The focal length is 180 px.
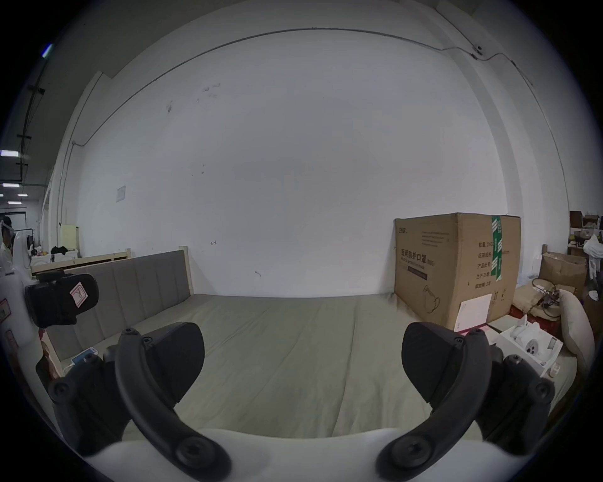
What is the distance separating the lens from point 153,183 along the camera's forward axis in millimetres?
1229

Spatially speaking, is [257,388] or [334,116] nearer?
[257,388]

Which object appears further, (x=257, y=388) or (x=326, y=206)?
(x=326, y=206)

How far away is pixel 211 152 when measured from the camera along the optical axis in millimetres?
1158

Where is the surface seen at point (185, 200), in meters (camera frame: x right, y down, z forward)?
(-0.918, -0.320, 1.202)

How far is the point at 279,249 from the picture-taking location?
1157mm

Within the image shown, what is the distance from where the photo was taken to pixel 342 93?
3.400 feet

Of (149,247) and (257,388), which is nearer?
(257,388)

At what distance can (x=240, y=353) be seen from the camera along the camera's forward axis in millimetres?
555

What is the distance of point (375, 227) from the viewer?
3.584 feet

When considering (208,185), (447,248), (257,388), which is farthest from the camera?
(208,185)

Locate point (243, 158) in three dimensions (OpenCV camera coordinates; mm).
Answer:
(-409, -590, 1139)

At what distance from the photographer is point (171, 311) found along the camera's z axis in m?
0.863

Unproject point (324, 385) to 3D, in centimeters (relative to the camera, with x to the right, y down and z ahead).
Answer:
(6.6, 41.2, 40.0)

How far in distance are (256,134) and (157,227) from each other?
1158mm

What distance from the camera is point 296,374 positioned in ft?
1.489

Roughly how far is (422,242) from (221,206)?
1.261 metres

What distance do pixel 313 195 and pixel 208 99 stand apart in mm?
1357

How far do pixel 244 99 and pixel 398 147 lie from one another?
1251 millimetres

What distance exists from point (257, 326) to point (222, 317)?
0.234 metres

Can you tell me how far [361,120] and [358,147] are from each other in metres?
0.233

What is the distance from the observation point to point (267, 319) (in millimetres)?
839

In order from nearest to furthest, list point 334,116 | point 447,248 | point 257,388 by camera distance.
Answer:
point 257,388 → point 447,248 → point 334,116
